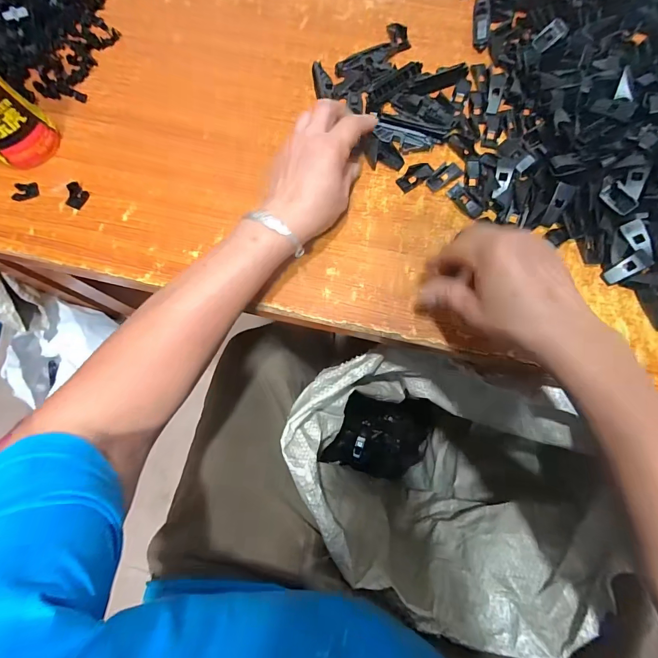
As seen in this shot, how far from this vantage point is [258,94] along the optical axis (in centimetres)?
43.3

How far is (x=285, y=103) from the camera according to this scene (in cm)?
42.7

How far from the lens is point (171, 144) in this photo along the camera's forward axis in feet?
1.369

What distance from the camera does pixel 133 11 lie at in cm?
47.1

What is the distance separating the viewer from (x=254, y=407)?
1.474ft

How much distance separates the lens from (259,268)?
312 millimetres

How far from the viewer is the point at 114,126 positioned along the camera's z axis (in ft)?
1.395

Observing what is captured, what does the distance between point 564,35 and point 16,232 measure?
0.637m

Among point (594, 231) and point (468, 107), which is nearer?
point (594, 231)

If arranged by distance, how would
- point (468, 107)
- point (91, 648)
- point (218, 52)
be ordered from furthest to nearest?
point (218, 52)
point (468, 107)
point (91, 648)

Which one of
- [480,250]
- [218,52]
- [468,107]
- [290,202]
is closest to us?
[480,250]

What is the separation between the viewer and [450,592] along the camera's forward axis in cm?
41.3

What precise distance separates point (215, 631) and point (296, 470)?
6.70 inches

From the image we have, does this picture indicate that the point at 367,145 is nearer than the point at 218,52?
Yes

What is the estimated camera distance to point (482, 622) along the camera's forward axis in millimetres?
390

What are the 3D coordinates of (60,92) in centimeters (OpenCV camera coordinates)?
(-32.2, -28.4, 43.8)

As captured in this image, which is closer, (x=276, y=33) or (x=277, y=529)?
(x=277, y=529)

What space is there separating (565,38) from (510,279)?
0.360 m

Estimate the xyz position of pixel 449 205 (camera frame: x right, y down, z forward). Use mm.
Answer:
(127, -131, 386)

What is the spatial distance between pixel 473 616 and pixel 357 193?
1.497ft

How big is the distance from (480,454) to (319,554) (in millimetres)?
360

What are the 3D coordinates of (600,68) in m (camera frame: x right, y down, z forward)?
(0.305, -0.294, 0.403)

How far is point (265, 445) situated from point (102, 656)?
26.3 cm
